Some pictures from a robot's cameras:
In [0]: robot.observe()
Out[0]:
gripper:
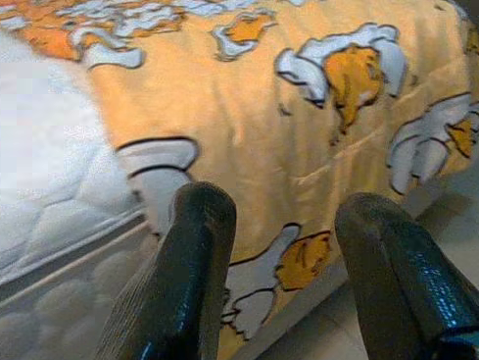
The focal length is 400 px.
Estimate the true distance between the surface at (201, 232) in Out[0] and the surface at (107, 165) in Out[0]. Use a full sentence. Between the surface at (201, 232) in Out[0] and the surface at (107, 165) in Out[0], the distance is 470 millimetres.
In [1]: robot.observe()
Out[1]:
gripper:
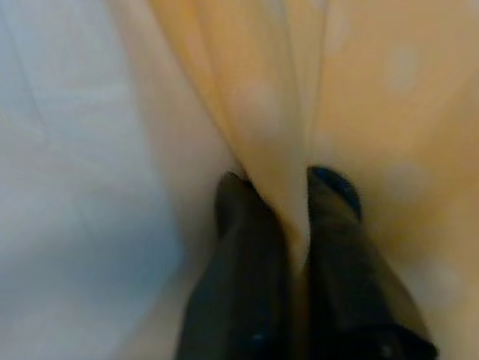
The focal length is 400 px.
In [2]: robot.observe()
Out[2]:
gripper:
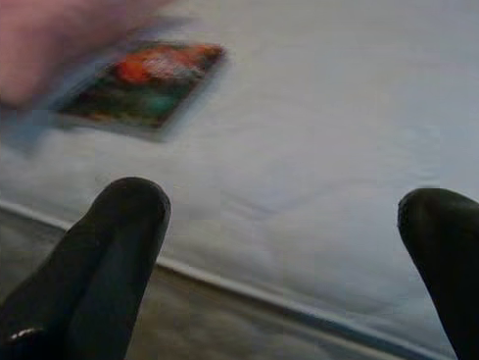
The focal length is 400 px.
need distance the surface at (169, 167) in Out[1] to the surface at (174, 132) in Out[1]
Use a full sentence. Measured point to point, the surface at (169, 167) in Out[1] and the surface at (174, 132) in Out[1] are 8 millimetres apart.
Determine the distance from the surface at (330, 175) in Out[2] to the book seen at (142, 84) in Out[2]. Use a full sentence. The distance from the surface at (330, 175) in Out[2] to the book seen at (142, 84) in Out[2] is 260 millimetres.
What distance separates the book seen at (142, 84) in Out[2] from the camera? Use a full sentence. The depth at the book seen at (142, 84) in Out[2] is 485 millimetres.
